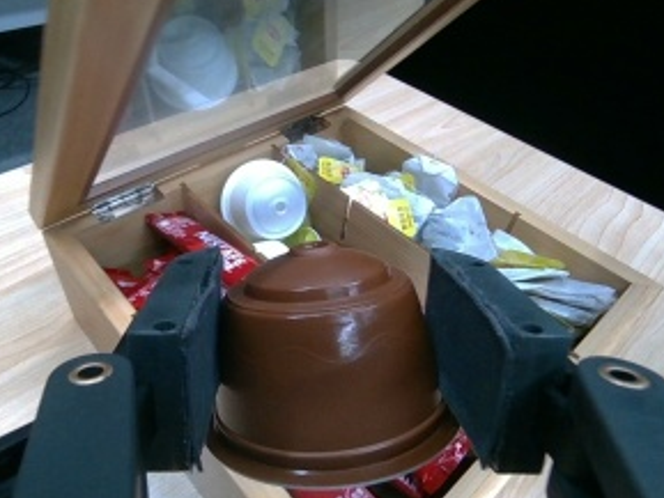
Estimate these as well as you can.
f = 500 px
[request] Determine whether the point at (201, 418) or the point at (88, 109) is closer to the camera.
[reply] The point at (201, 418).
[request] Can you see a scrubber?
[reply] No.
